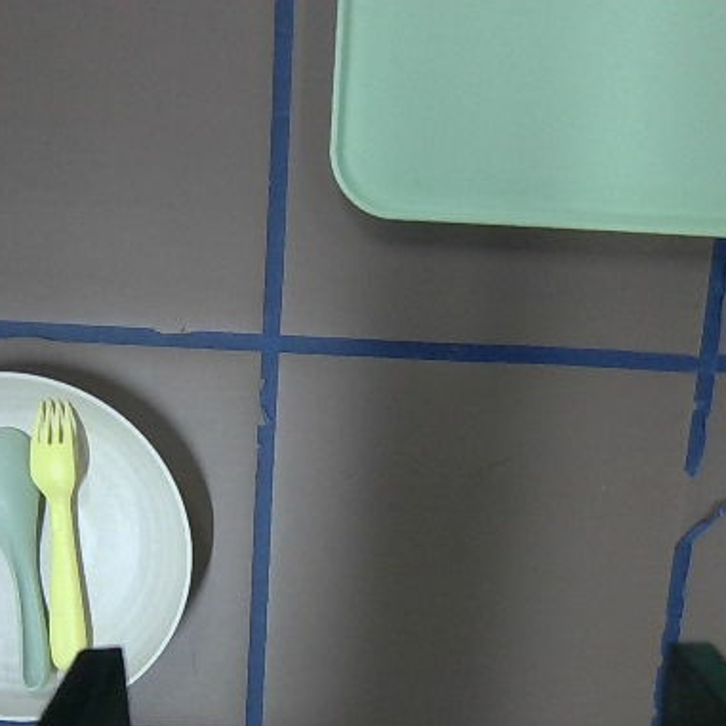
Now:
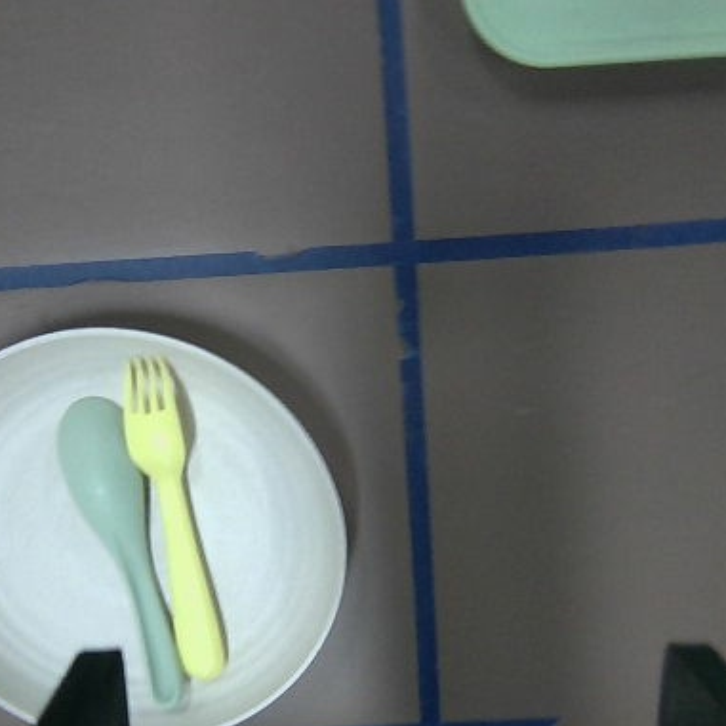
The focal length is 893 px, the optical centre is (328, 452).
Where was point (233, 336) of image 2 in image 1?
[128, 393]
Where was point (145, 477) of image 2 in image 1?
[42, 496]
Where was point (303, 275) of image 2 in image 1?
[188, 352]
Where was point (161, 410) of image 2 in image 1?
[60, 443]
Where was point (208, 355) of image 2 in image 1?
[104, 405]
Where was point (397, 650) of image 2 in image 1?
[234, 666]
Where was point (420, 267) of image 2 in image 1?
[281, 355]
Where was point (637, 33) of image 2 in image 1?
[452, 205]
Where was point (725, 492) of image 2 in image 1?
[505, 563]
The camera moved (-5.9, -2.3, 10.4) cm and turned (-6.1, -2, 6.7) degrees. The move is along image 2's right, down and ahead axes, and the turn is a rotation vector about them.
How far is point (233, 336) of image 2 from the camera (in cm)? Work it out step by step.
Same point in image 1: (128, 393)
Lens distortion: small
Without the rotation = (128, 393) rotated by (6.1, 2, -6.7) degrees = (147, 320)
Shift in x = 147 − 233 = -86 px
Pixels from centre = 147 − 328 = -181 px
Depth = (focal length × move right − pixels from centre × move ahead) / shift = (893 × (-5.9) − (-181) × 10.4) / (-86) = (-5268.7 − (-1882.4)) / (-86) = -3386.3 / (-86) = 39.4 cm
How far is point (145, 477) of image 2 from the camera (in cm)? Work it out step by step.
Same point in image 1: (42, 496)
Lens distortion: small
Without the rotation = (42, 496) rotated by (6.1, 2, -6.7) degrees = (78, 432)
Shift in x = 78 − 145 = -67 px
Pixels from centre = 78 − 328 = -250 px
Depth = (focal length × move right − pixels from centre × move ahead) / shift = (893 × (-5.9) − (-250) × 10.4) / (-67) = (-5268.7 − (-2600)) / (-67) = -2668.7 / (-67) = 39.8 cm
